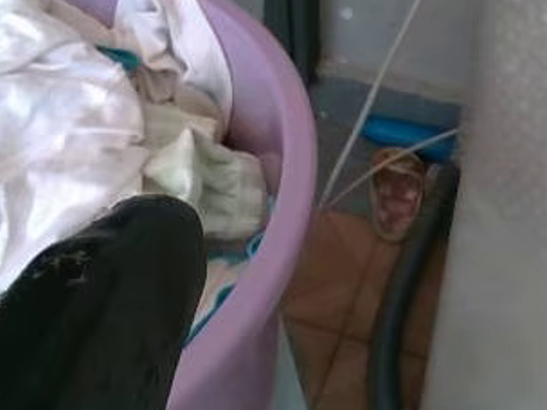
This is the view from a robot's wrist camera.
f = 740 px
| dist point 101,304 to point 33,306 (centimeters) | 0.6 |
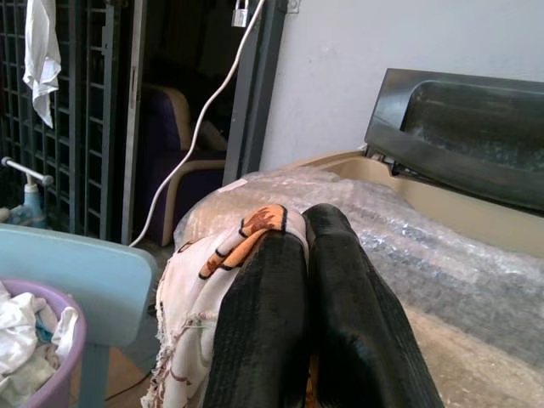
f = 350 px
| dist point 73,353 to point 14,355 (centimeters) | 6.9 |
